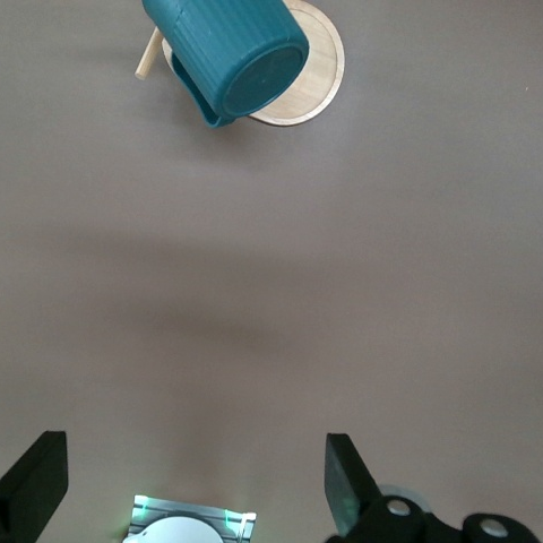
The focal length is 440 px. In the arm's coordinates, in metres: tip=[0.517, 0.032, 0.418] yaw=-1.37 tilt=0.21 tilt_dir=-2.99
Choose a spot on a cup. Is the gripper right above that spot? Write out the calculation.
Cup: at (230, 51)
Spot straight below the gripper: (220, 227)
Gap right in the image ≈ 0.015 m
Gap up in the image ≈ 0.159 m
Image right, in the arm's axes = (cos(yaw), sin(yaw)) = (cos(-1.37), sin(-1.37)) = (0.199, -0.980)
Image up, in the arm's axes = (-sin(yaw), cos(yaw)) = (0.980, 0.199)
Move = gap right * image right + gap up * image up = 0.015 * (0.199, -0.980) + 0.159 * (0.980, 0.199) = (0.159, 0.017) m
Target = tip + move = (0.517, 0.032) + (0.159, 0.017) = (0.676, 0.049) m
Length of the move = sqrt(0.159^2 + 0.017^2) = 0.160 m
Lined up (within 0.02 m)? 0.160 >= 0.02, so no
